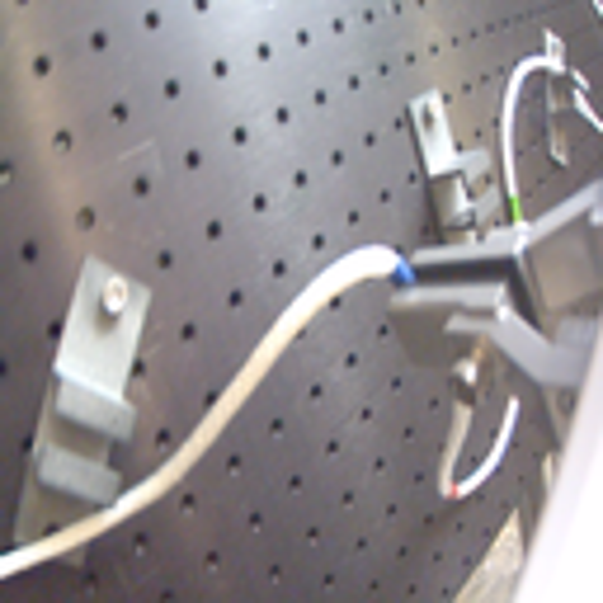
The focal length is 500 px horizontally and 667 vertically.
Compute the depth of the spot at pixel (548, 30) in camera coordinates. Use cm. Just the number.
37.9
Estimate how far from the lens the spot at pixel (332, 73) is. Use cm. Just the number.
24.1
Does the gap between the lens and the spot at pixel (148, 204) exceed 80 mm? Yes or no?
yes
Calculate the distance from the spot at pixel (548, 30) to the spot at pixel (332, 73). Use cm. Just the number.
26.3
